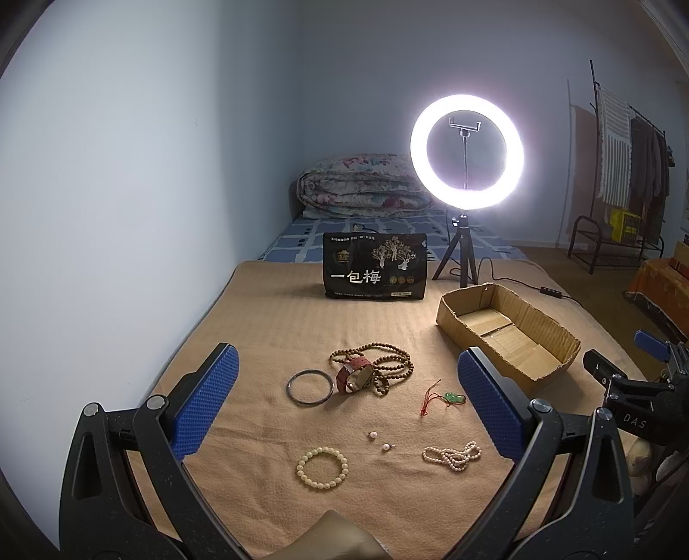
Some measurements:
blanket position in the image: x=275, y=327
